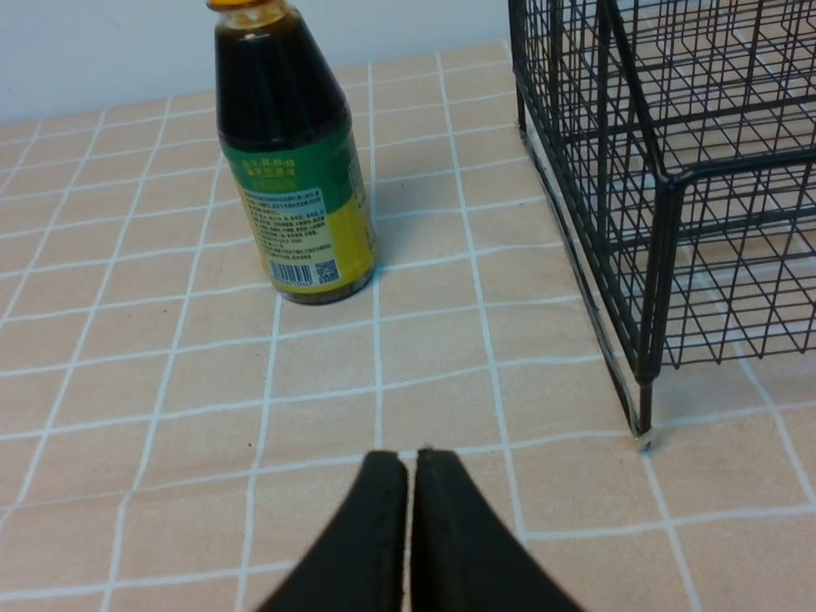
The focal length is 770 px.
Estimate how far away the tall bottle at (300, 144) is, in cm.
31.5
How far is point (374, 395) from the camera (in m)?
0.318
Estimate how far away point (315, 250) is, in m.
0.338
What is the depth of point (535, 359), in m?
0.320
